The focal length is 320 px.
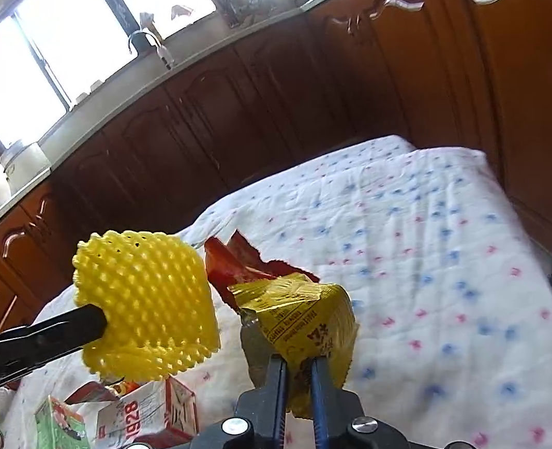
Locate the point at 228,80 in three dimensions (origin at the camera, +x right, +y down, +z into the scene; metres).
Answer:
(-0.218, -0.662, 1.335)

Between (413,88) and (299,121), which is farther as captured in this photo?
(299,121)

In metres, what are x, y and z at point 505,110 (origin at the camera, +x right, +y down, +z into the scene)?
(0.478, -0.272, 0.525)

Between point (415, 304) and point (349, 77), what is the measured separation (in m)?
1.286

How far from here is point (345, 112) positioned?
58.75 inches

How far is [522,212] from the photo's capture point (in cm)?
62.0

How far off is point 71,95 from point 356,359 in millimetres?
2375

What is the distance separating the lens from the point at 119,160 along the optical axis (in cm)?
138.6

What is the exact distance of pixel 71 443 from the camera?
0.595 feet

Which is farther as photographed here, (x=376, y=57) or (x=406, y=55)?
(x=376, y=57)

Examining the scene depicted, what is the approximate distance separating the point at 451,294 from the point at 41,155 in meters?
1.999

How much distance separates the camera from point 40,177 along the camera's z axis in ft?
3.978

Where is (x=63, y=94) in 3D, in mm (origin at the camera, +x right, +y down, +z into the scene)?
(-1445, -965, 1709)

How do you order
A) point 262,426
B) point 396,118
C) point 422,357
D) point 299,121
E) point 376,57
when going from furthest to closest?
point 299,121 → point 396,118 → point 376,57 → point 422,357 → point 262,426

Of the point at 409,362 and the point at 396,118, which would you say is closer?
the point at 409,362

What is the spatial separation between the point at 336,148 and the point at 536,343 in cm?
153.9

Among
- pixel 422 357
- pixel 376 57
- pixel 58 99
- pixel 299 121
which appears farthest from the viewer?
pixel 58 99

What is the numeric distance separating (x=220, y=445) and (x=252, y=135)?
1492mm

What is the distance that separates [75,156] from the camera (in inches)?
51.74

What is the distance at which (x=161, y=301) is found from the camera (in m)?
0.170

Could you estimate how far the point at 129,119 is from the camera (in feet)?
4.321

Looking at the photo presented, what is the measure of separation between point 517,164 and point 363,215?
576 millimetres

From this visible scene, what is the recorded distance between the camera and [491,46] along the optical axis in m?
0.455
